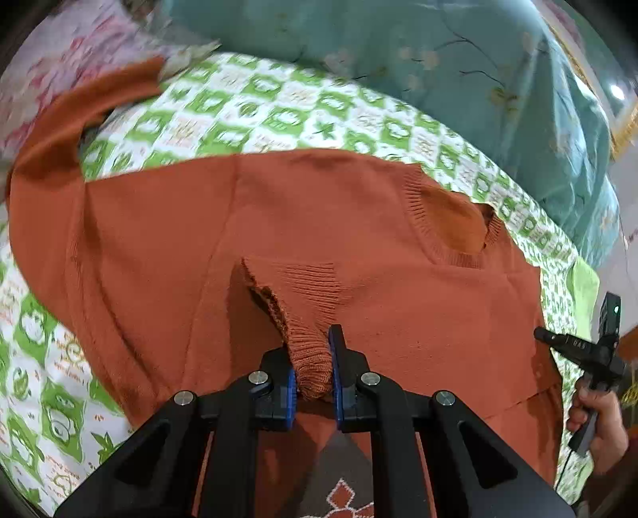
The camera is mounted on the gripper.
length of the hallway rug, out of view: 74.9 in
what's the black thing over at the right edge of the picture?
it's a black handheld device with a grip, held in someone's hand.

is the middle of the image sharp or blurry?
fairly sharp

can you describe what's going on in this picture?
a rust-orange sweater is spread out on a green-and-white patterned sheet, with one cuff between the black jaws of a gripper. a hand on the right side is holding another black device, and there's teal floral fabric near the top.

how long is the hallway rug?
the hallway rug is 74.9 in long.

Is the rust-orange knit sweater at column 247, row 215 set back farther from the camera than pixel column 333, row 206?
Nope.

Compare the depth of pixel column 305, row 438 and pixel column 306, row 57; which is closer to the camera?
Pixel column 305, row 438.

